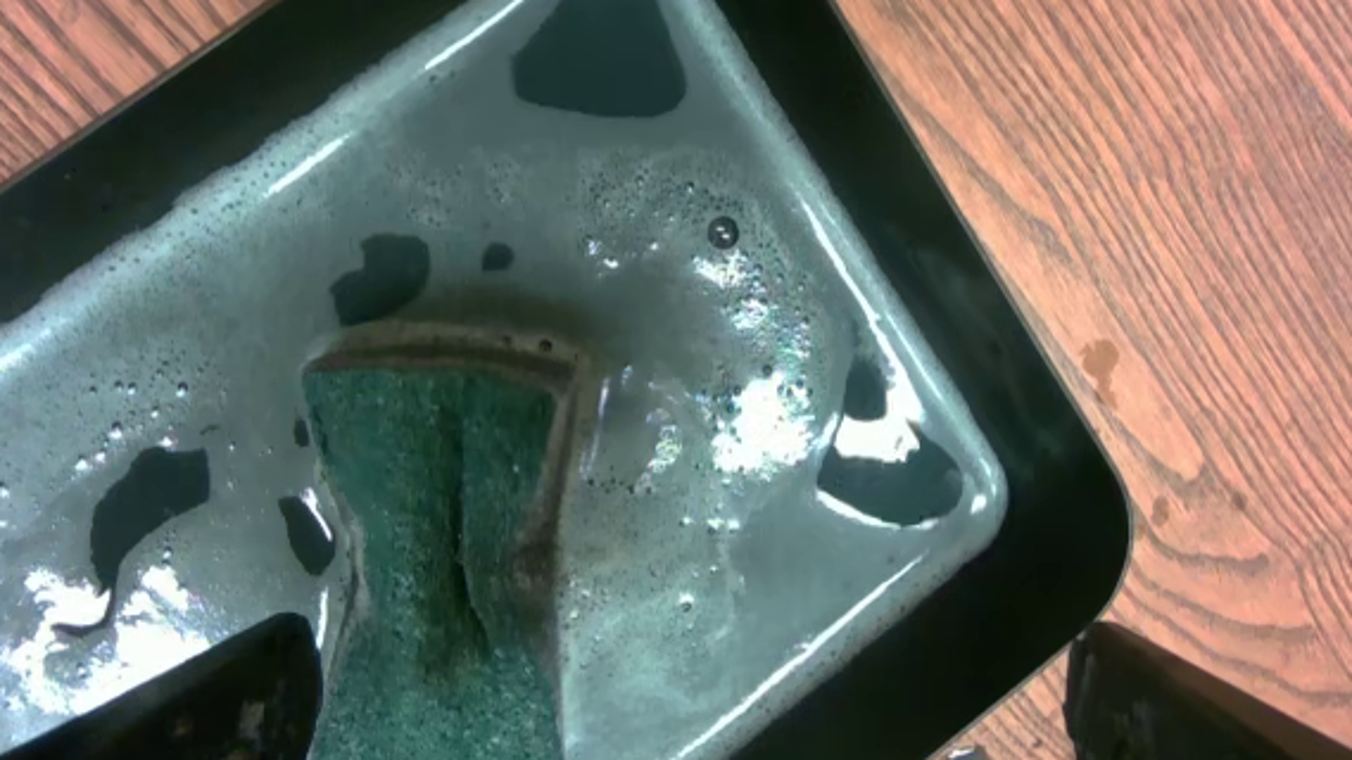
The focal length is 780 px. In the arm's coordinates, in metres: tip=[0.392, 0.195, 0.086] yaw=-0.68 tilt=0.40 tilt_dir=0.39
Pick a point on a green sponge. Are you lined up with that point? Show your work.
Green sponge: at (445, 559)
Where the gripper would land: (615, 492)
Offset right in the image ≈ -0.035 m
Offset up in the image ≈ -0.005 m
Image right, in the arm's axes = (cos(yaw), sin(yaw)) = (cos(-0.68), sin(-0.68)) = (0.778, -0.629)
Image up, in the arm's axes = (-sin(yaw), cos(yaw)) = (0.629, 0.778)
Move = offset right × image right + offset up × image up = -0.035 × (0.778, -0.629) + (-0.005) × (0.629, 0.778) = (-0.030, 0.018) m
New position = tip + move = (0.392, 0.195) + (-0.030, 0.018) = (0.362, 0.213) m
Length of the move = √((-0.030)² + 0.018²) = 0.035 m
Lined up (within 0.02 m)? 0.035 ≥ 0.02, so no
